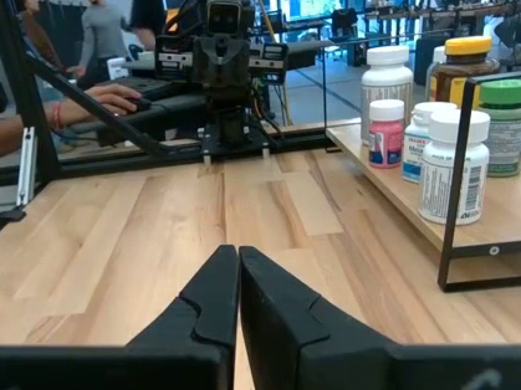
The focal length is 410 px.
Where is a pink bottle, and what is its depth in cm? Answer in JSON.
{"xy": [386, 113], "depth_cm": 47.8}
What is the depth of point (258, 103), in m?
0.763
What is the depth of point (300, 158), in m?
0.700
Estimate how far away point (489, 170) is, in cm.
43.2
